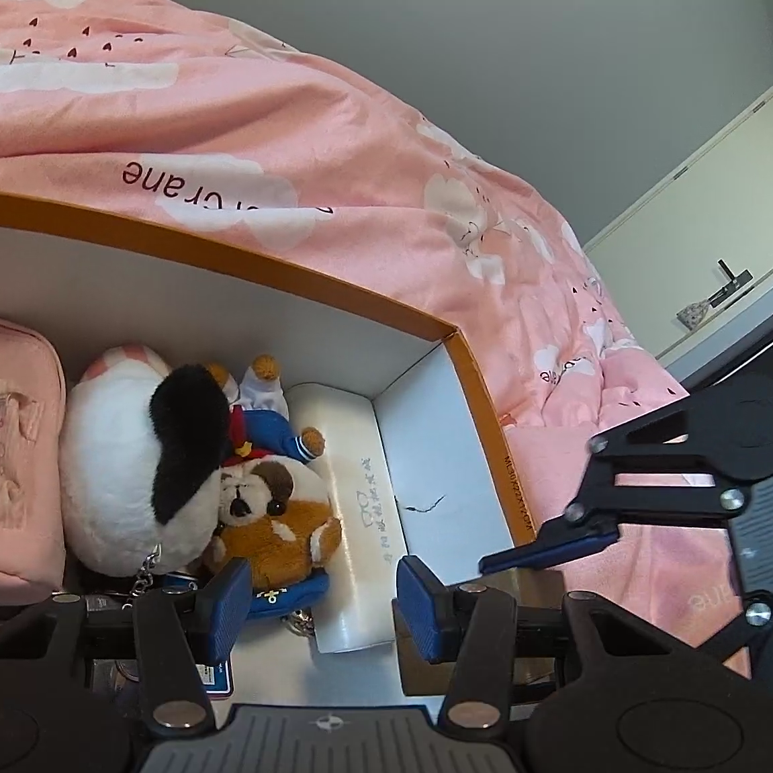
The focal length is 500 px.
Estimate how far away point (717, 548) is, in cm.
31.4
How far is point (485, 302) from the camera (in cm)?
54.4
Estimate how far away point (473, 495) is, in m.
0.259
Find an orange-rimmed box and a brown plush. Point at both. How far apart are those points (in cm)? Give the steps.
Orange-rimmed box: at (97, 280), depth: about 18.3 cm
Brown plush: at (276, 516), depth: about 21.7 cm
Gap in the image plane: about 12.3 cm
Depth gap = 21.7 - 18.3 = 3.4 cm
Total distance = sqrt(gap in the image plane^2 + depth gap^2) = sqrt(12.3^2 + 3.4^2) = 12.8 cm
